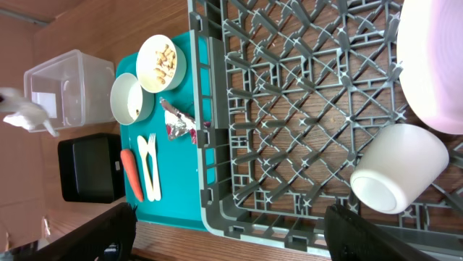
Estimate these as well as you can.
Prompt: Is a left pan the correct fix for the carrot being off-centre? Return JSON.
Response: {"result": "yes"}

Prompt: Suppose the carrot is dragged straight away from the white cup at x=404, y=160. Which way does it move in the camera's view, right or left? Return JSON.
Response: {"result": "left"}

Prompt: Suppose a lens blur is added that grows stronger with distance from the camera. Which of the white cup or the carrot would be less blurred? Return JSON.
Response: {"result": "the white cup"}

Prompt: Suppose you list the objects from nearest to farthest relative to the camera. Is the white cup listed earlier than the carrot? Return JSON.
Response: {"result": "yes"}

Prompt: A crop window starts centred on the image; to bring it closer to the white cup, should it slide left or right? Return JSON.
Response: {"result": "right"}

